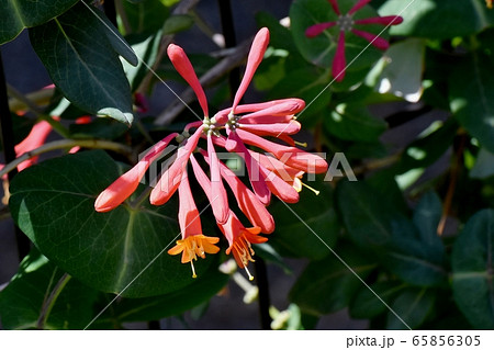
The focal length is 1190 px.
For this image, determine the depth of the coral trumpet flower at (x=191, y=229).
17.4 inches
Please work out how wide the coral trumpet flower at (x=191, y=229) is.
0.6 inches
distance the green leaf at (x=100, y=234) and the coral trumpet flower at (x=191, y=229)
2.6 inches
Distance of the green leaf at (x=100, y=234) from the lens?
19.4 inches
